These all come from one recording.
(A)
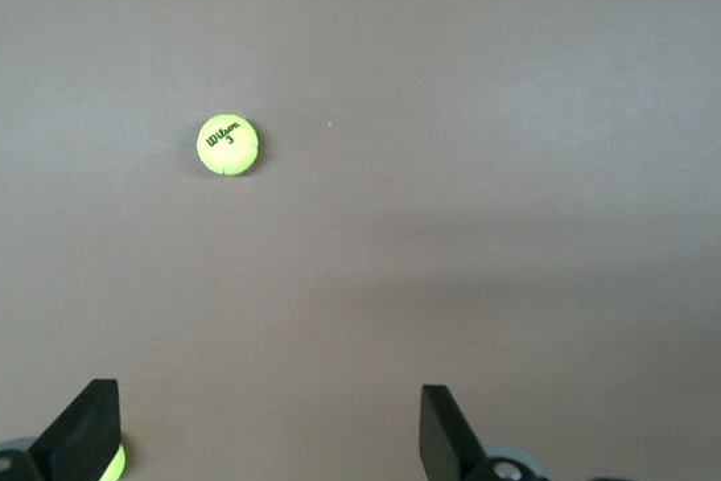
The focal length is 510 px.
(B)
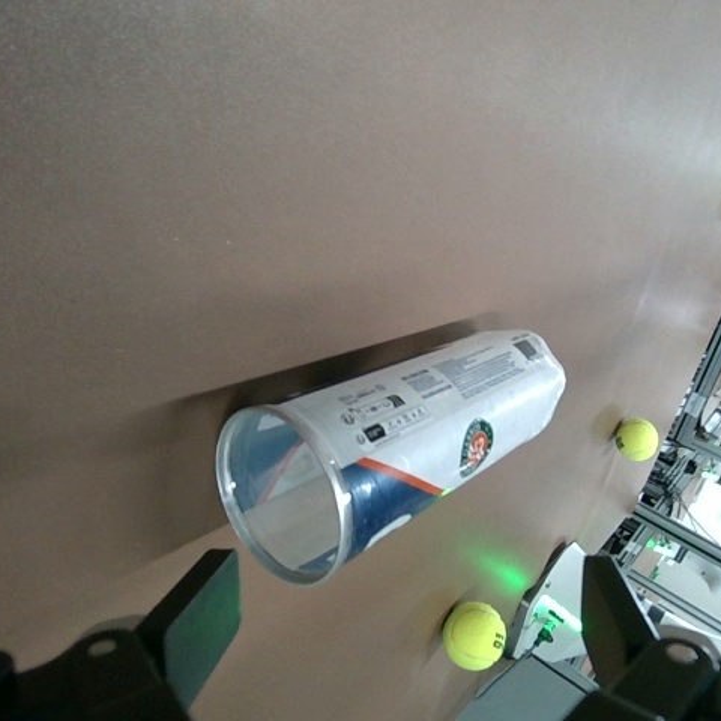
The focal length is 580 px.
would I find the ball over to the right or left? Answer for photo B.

right

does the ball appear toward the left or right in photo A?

left

